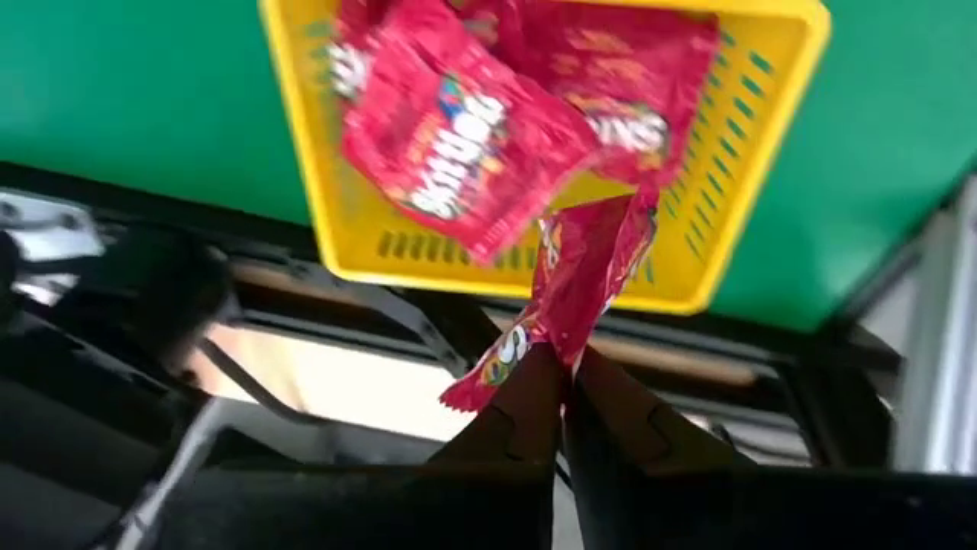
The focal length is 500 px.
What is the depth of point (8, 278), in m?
0.200
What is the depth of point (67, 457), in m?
0.160
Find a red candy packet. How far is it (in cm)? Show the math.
Pixel: (469, 145)
Endpoints: (373, 67), (545, 206)
Size in the image = √((545 - 373)² + (206 - 67)²) = 221 px
Real size ≈ 7.2 cm
Depth = focal length × real size / size in the image = 500 × 7.2 / 221 = 16.3 cm
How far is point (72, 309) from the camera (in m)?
0.204
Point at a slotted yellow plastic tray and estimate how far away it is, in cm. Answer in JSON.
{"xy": [382, 251], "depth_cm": 20.9}
